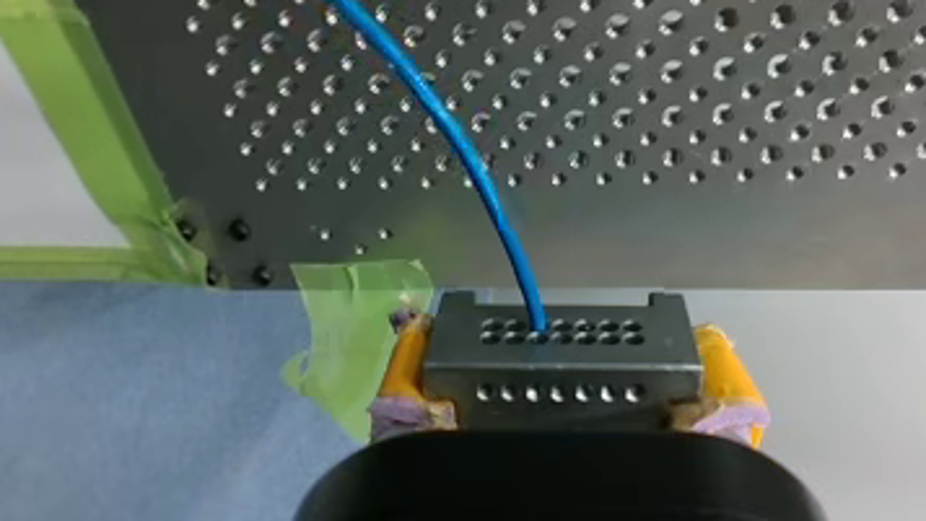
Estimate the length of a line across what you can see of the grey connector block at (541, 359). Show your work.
Physical span ≈ 4.4 cm
Edges: (426, 358), (699, 362)
Apparent span = √((699 − 426)² + (362 − 358)²) = 273 px
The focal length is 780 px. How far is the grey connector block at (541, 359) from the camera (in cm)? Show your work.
Distance = focal length × physical span ÷ apparent span = 780 × 4.4 ÷ 273 = 12.6 cm
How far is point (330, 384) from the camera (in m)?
0.39
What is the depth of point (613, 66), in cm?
30.6
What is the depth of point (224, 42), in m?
0.32
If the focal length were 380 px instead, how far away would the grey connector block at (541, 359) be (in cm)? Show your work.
Distance = focal length × physical span ÷ apparent span = 380 × 4.4 ÷ 273 = 6.1 cm
